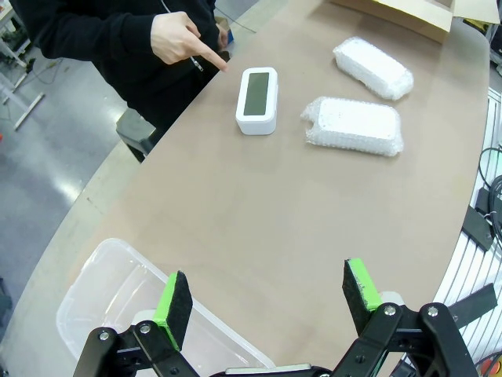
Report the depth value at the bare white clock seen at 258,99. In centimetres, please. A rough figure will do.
51

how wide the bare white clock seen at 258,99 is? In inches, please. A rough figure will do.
3

